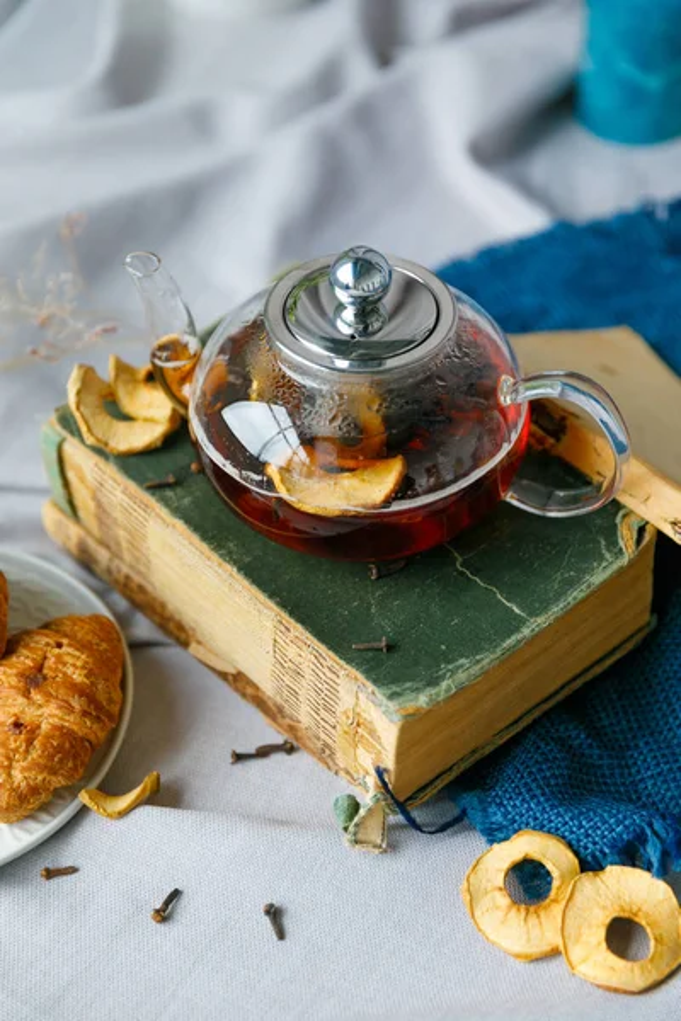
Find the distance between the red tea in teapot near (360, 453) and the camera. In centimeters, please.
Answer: approx. 74.7 cm
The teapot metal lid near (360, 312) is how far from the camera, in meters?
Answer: approx. 0.748 m
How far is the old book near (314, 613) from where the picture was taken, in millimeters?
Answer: approx. 765 mm
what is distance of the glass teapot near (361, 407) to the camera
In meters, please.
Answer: approx. 0.749 m
